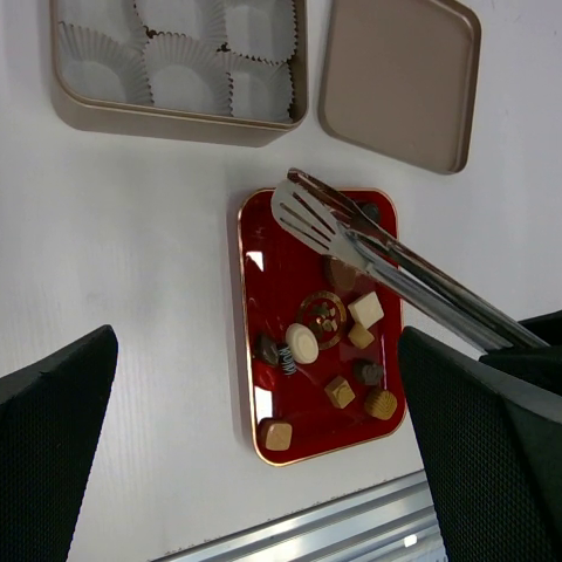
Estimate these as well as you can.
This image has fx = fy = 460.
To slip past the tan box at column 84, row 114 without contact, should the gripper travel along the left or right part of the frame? right
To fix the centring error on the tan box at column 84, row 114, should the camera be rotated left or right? left
